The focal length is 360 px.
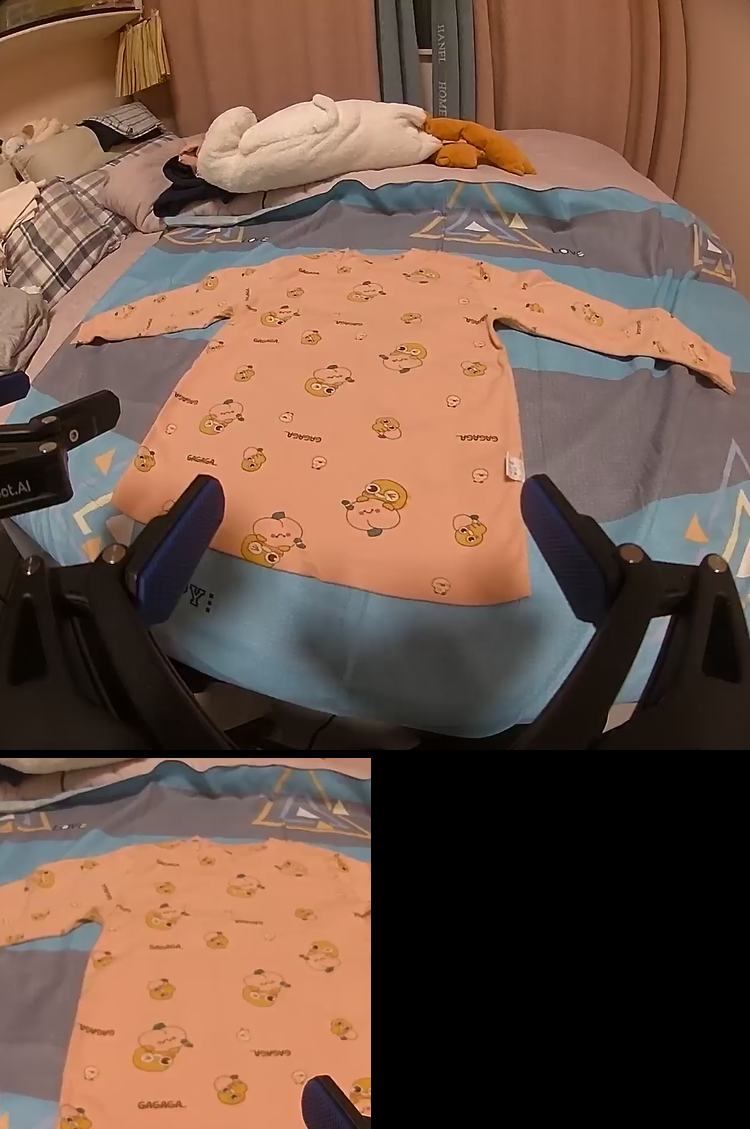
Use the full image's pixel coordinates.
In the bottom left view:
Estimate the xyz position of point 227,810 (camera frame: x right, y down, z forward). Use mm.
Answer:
(75, -232, 601)

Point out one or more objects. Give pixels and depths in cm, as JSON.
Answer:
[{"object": "pink shirt", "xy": [235, 993], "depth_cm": 32.4}]

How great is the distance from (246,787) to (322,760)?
282mm

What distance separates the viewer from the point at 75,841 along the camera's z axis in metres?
0.533

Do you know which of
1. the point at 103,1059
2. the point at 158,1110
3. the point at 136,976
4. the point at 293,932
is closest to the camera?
the point at 158,1110

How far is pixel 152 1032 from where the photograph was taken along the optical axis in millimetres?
292

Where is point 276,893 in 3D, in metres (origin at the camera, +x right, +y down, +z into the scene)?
(0.114, -0.062, 0.436)

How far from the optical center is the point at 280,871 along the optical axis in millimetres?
461

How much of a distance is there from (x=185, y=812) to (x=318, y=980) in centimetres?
39.1

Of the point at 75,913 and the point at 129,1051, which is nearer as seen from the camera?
the point at 129,1051

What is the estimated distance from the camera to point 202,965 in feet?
1.143

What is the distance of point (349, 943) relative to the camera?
0.374 meters

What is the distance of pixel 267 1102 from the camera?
249 mm

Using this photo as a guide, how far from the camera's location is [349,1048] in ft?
0.921

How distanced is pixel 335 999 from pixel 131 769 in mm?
549

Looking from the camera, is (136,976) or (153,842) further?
(153,842)

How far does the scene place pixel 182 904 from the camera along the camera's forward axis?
0.414 m

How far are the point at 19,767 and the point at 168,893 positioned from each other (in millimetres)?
426
